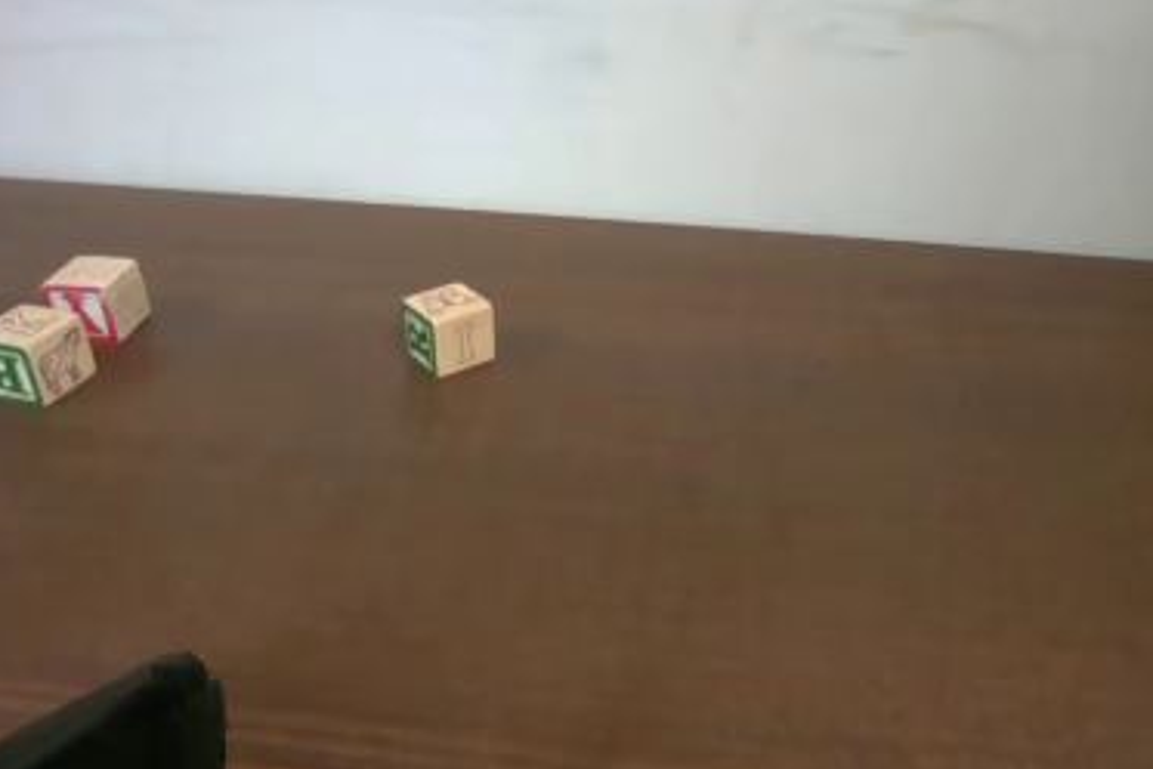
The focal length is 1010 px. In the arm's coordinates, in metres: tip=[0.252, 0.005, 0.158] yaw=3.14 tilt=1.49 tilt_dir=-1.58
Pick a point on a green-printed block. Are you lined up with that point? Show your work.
Green-printed block: at (7, 375)
Going straight down, the gripper lands: below the image
Error right in the image: about -0.285 m
Error up in the image: about 0.289 m
Image right, in the arm's axes = (cos(yaw), sin(yaw)) = (cos(3.14), sin(3.14)) = (-1.000, 0.002)
Image up, in the arm's axes = (-sin(yaw), cos(yaw)) = (-0.002, -1.000)
Move = error right * image right + error up * image up = -0.285 * (-1.000, 0.002) + 0.289 * (-0.002, -1.000) = (0.284, -0.290) m
New position = tip + move = (0.252, 0.005) + (0.284, -0.290) = (0.536, -0.285) m
Distance to move = sqrt(0.284^2 + (-0.290)^2) = 0.406 m
Lined up (within 0.02 m)? 0.406 >= 0.02, so no
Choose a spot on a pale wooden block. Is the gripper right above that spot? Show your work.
Pale wooden block: at (446, 313)
Going straight down, the gripper lands: below the image
Error right in the image: about -0.112 m
Error up in the image: about 0.336 m
Image right, in the arm's axes = (cos(yaw), sin(yaw)) = (cos(3.14), sin(3.14)) = (-1.000, 0.002)
Image up, in the arm's axes = (-sin(yaw), cos(yaw)) = (-0.002, -1.000)
Move = error right * image right + error up * image up = -0.112 * (-1.000, 0.002) + 0.336 * (-0.002, -1.000) = (0.111, -0.336) m
New position = tip + move = (0.252, 0.005) + (0.111, -0.336) = (0.363, -0.331) m
Distance to move = sqrt(0.111^2 + (-0.336)^2) = 0.354 m
Lined up (within 0.02 m)? 0.354 >= 0.02, so no
